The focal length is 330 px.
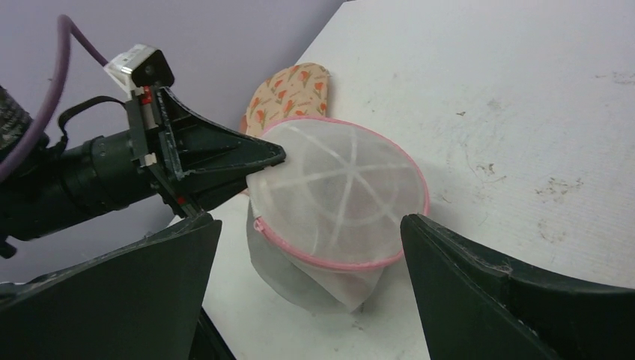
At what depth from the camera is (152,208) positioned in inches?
27.55

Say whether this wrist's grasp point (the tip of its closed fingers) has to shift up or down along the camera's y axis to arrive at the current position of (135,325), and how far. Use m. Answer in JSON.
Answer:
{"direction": "down", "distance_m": 0.019}

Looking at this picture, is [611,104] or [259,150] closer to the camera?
[259,150]

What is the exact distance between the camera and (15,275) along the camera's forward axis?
585mm

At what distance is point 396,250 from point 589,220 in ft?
0.579

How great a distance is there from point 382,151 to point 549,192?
6.74 inches

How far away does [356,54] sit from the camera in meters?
0.644

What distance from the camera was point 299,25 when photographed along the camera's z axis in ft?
2.597

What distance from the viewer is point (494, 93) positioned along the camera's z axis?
1.354 ft

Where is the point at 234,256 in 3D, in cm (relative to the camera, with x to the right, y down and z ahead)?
(-12.8, 12.1, 51.5)

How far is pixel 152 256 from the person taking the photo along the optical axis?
9.2 centimetres

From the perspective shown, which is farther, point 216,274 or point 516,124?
point 216,274

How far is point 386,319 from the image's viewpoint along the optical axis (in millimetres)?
332

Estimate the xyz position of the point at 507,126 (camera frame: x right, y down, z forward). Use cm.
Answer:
(22.5, -6.2, 37.8)

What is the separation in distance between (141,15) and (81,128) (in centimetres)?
23.2

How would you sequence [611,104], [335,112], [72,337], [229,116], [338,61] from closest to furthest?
1. [72,337]
2. [611,104]
3. [335,112]
4. [338,61]
5. [229,116]

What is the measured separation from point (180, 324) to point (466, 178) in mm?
343

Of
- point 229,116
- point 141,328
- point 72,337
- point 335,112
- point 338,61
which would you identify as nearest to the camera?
point 72,337

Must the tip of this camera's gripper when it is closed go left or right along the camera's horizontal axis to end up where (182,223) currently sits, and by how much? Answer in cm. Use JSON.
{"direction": "left", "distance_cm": 4.8}

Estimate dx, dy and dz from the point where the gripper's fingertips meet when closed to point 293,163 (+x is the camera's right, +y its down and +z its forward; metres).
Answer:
(-0.015, -0.031, 0.115)

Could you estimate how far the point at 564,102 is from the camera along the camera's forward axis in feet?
1.165

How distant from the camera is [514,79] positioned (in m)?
0.408

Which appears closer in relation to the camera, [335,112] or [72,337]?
[72,337]

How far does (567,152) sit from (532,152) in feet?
0.097

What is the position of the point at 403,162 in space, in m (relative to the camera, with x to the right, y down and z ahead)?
(0.083, -0.016, 0.307)

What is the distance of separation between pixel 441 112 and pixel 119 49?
0.561 m

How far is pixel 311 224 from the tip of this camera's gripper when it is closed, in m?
0.103
